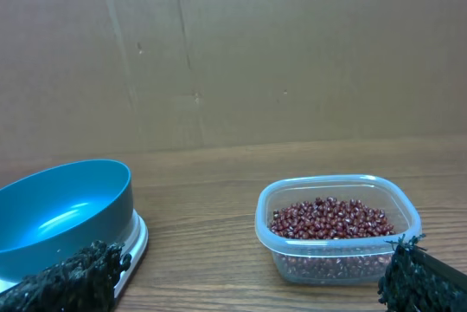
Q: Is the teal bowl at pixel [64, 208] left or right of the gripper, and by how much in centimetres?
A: left: 26.1
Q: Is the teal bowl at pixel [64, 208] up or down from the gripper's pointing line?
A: down
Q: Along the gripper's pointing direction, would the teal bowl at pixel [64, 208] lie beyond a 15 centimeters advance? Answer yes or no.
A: yes
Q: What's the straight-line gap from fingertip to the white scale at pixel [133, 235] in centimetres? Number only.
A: 29.4
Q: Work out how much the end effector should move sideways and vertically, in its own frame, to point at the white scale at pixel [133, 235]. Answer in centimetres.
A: left: 15.2, then down: 15.9
